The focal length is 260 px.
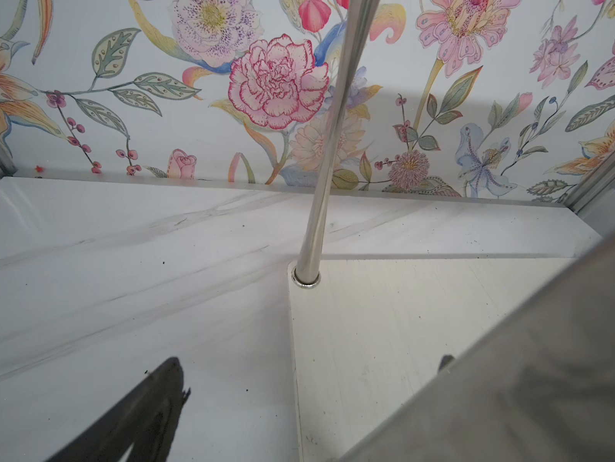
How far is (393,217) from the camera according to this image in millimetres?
478

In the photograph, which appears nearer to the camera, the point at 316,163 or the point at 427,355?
the point at 427,355

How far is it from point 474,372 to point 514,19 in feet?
1.61

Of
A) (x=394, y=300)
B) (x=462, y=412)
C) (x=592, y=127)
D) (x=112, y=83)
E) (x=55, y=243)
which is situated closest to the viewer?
(x=462, y=412)

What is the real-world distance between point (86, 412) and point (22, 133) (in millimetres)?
425

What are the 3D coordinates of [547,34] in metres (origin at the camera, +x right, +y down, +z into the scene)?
(0.392, -0.298, 0.407)

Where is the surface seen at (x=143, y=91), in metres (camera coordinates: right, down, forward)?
(-0.249, -0.199, 0.392)

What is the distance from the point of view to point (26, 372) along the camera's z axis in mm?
243

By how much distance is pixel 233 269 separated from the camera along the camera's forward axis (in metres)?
0.35

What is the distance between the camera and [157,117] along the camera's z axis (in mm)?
418

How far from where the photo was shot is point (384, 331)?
0.25 meters

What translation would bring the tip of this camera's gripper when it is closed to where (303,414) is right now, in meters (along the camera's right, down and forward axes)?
(-0.004, 0.079, 0.100)

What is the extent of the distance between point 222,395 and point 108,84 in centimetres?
42.7

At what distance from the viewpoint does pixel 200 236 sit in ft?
1.24

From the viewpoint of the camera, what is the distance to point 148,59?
0.37 m

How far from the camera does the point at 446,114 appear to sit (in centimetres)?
48.0

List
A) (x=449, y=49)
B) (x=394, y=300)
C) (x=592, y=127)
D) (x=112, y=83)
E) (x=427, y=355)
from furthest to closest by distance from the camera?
1. (x=592, y=127)
2. (x=449, y=49)
3. (x=112, y=83)
4. (x=394, y=300)
5. (x=427, y=355)

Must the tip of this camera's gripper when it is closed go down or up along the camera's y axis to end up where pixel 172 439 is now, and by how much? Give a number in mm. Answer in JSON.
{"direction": "down", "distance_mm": 17}

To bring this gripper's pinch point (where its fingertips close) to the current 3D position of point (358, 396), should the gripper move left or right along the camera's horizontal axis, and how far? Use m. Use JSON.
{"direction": "right", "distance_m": 0.040}

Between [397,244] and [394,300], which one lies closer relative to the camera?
[394,300]

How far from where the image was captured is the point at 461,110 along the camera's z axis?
479mm

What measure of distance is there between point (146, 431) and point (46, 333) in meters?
0.29

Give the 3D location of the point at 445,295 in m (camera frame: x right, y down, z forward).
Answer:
(0.155, 0.068, 0.290)

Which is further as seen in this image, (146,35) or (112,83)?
(112,83)

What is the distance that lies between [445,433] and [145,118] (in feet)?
1.69

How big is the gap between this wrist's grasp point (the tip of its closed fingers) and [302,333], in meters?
0.15

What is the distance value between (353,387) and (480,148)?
0.55 metres
